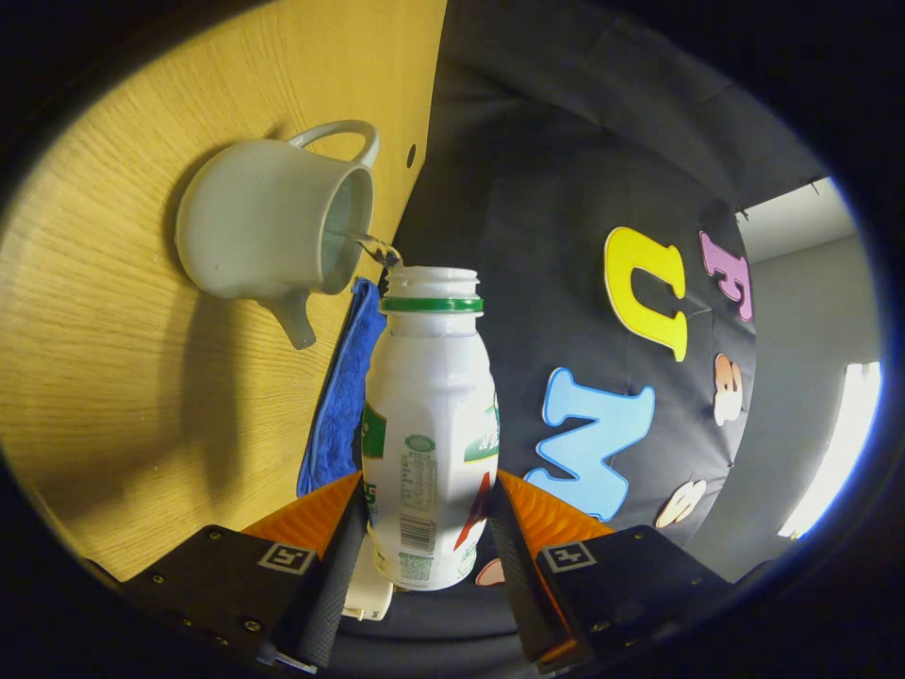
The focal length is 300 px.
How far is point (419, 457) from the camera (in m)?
0.091
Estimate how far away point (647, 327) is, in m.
0.513
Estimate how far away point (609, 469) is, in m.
0.481
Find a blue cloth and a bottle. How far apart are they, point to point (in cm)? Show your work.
Blue cloth: at (351, 350), depth ≈ 32.2 cm
Bottle: at (430, 418), depth ≈ 9.0 cm
Difference across the image ≈ 8.5 cm
Depth difference = 32.2 - 9.0 = 23.2 cm
Total distance = sqrt(difference across the image^2 + depth difference^2) = sqrt(8.5^2 + 23.2^2) = 24.7 cm
